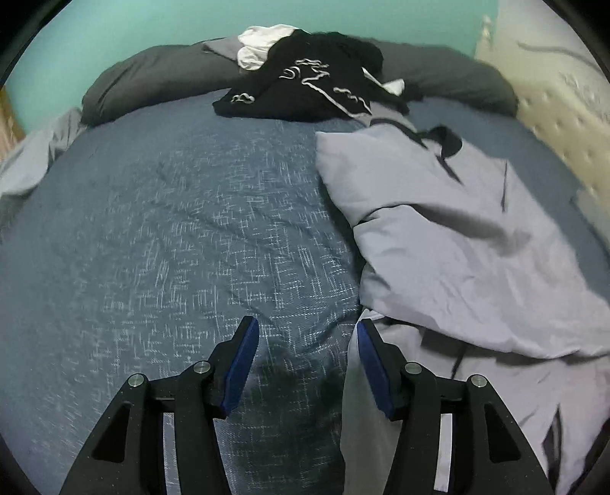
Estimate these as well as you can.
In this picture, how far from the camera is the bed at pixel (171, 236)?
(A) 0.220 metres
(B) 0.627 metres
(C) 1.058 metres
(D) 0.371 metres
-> A
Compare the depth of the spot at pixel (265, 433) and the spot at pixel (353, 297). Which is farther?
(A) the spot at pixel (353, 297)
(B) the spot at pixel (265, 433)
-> A
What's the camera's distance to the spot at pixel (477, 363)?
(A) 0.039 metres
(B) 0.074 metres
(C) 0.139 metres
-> C
